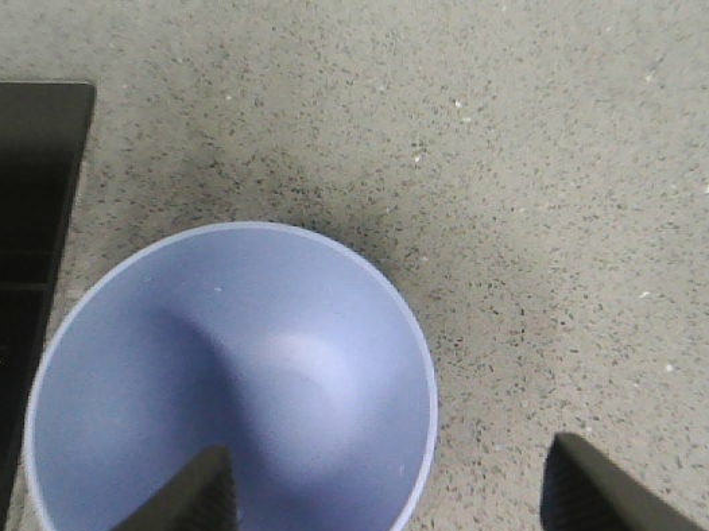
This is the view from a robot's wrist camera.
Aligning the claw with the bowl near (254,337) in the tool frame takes 2 inches left and 2 inches down.
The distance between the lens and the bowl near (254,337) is 12 inches.
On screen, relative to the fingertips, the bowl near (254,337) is higher.
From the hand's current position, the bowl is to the left.
